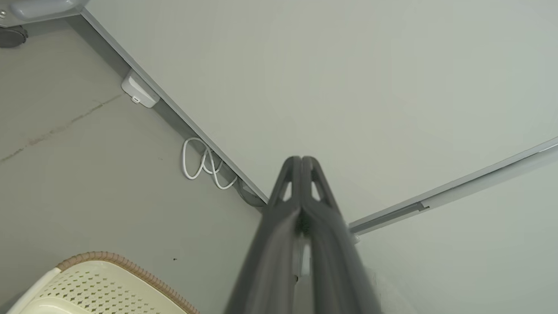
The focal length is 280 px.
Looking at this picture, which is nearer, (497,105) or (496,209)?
(497,105)

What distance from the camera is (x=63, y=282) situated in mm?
411

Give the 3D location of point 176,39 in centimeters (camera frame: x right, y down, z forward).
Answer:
(-24.5, -28.2, 66.9)

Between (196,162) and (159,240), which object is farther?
(196,162)

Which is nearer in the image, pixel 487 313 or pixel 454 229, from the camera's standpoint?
pixel 454 229

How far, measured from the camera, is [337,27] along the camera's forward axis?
0.599m

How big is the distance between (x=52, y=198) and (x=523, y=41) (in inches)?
39.97

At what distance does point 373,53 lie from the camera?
61.7 centimetres

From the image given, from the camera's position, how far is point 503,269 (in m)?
0.958

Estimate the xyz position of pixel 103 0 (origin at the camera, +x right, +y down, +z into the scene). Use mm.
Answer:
(-402, -361, 643)

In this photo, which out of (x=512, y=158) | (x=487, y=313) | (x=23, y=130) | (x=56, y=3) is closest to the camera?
(x=23, y=130)

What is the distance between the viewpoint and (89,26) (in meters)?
0.752

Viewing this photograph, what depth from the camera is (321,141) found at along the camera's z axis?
770mm

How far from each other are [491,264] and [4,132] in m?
1.419

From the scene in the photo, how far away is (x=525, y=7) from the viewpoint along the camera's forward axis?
0.511m

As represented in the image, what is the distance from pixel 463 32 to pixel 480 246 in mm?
755

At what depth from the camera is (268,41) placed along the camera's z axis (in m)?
0.641

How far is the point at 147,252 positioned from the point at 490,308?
4.487 feet

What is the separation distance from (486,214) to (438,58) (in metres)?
0.568

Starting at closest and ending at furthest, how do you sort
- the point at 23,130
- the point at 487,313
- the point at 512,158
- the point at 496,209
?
the point at 23,130, the point at 512,158, the point at 496,209, the point at 487,313

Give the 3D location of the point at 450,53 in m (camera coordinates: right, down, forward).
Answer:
(0.401, -0.244, 0.590)

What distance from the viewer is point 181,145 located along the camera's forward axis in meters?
0.828

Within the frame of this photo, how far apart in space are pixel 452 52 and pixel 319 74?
31.5cm
